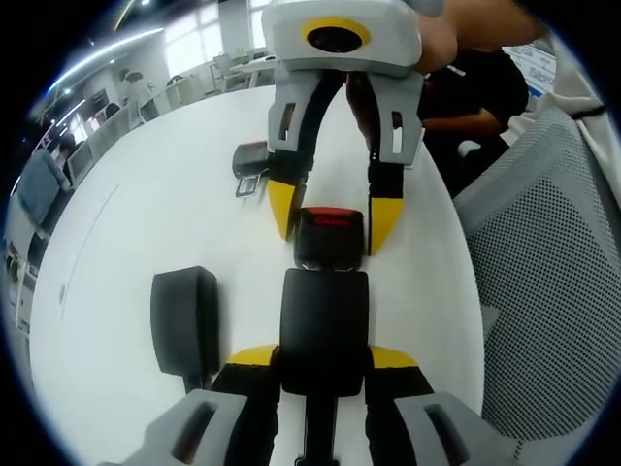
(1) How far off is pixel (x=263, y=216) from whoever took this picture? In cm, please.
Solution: 17.8
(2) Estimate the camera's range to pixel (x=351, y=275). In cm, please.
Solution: 11.0
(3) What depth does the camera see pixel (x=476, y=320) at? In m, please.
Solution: 0.127
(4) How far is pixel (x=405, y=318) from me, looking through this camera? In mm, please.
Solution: 132
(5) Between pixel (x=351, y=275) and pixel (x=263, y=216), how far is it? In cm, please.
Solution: 10.4
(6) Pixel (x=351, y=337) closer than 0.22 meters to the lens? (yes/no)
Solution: yes
